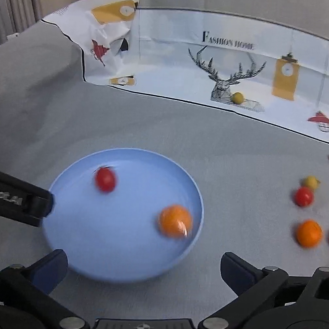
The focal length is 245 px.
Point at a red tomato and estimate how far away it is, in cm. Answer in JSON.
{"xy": [105, 179], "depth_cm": 31.2}
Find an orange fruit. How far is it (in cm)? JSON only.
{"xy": [175, 221], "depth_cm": 27.0}
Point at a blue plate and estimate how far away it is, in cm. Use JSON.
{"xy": [94, 254], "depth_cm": 26.7}
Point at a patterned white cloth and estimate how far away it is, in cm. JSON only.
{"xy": [244, 64], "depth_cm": 48.9}
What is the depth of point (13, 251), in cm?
26.9
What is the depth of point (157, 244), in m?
0.274
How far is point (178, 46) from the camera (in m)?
0.521
